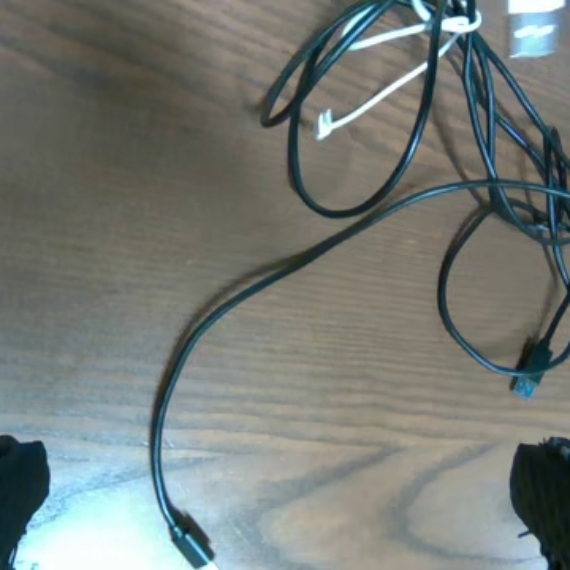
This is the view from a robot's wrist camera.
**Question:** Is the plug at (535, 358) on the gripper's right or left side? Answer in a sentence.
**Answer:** Horizontally, the plug at (535, 358) is offset from the gripper to the right.

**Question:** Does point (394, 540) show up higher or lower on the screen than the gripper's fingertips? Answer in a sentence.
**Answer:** Point (394, 540) is lower in the picture.

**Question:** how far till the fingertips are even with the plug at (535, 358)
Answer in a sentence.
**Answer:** In the pointing direction, the distance still to close between the jaws and the plug at (535, 358) is 23.1 cm.

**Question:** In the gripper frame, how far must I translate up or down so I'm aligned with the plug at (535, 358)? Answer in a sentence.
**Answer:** The TCP, moving up or down in the gripper frame to center on the plug at (535, 358), needs to go 13.2 cm down.

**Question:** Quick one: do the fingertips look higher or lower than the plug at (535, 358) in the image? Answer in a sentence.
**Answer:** The fingertips are lower in the image.

